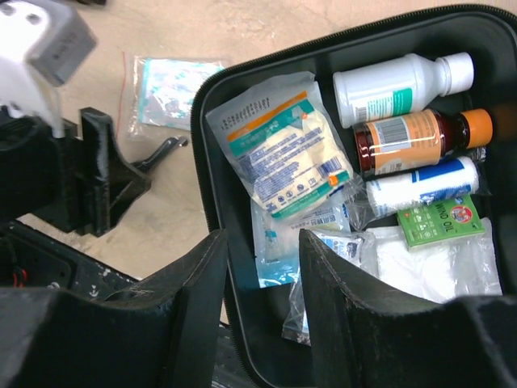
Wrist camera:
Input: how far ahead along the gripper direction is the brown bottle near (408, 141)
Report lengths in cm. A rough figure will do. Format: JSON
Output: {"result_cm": 10}
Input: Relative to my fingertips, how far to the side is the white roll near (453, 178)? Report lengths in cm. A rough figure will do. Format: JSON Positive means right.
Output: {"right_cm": 15}
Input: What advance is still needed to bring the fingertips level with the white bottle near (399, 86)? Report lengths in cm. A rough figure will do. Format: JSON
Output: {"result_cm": 13}
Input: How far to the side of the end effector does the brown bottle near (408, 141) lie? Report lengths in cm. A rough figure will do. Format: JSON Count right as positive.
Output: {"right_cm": 11}
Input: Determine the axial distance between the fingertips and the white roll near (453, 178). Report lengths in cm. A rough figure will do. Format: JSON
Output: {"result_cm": 9}
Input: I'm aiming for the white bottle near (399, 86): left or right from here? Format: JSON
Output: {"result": "right"}
